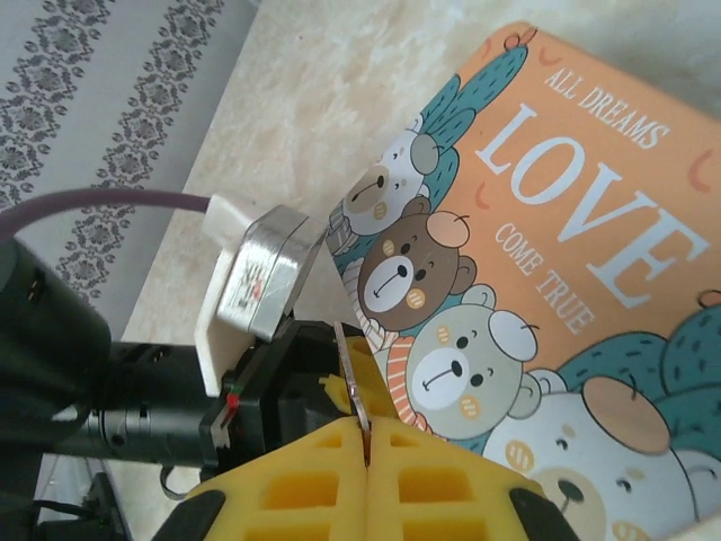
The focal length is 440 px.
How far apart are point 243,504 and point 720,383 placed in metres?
0.105

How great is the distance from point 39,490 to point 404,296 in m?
0.785

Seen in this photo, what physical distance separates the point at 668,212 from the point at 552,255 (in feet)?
0.105

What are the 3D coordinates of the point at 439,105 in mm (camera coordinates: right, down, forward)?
(35, -75, 196)

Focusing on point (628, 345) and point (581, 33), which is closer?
point (628, 345)

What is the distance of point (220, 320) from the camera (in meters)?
0.174

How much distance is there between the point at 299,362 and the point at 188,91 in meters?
0.666

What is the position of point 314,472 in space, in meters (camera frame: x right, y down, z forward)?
(-0.007, 0.032, 0.071)

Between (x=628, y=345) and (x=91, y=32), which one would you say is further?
(x=91, y=32)

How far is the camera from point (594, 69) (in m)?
0.146

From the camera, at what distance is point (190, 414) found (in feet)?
0.614

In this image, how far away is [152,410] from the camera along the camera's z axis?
19.1 cm

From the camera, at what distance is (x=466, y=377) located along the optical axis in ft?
0.478

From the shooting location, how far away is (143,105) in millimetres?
684

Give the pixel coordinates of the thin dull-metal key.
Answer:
(350, 380)

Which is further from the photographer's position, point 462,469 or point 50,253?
point 50,253

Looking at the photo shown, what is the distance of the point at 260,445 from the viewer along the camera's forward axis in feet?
0.557

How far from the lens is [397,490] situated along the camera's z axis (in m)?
0.065
